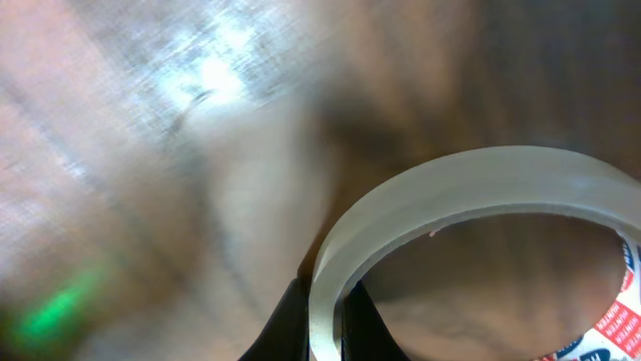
Prompt: the depth at pixel <410, 340>? Answer in a sentence.
Response: It's about 0.105 meters away.

Prompt: Please report the distance between the lens and pixel <358, 109>. Answer in a sentence.
Response: That's 0.068 meters.

Prompt: camera to pixel <109, 85> distance pls
Answer in a sentence.
Response: It's 0.071 meters away.

Prompt: what's the real distance pixel <72, 70> to pixel <358, 109>
Tell me briefly.
Response: approx 0.062 meters

